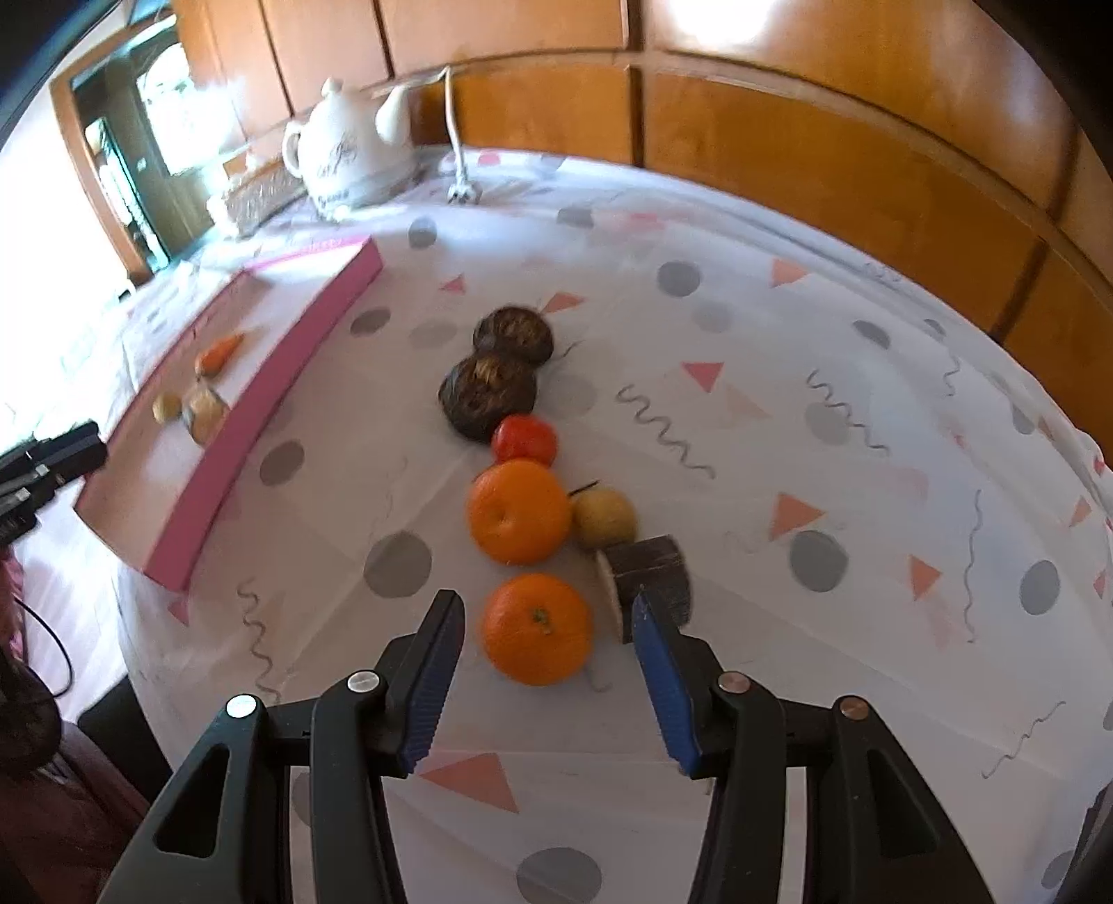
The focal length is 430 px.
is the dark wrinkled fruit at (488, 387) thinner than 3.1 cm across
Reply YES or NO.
NO.
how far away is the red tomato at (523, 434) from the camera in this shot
Roughly 18.6 cm.
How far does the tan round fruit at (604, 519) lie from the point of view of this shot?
Close to 16.5 cm.
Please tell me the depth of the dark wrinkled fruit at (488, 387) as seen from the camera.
19.9 cm.
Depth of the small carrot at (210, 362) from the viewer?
I'd say 26.0 cm.
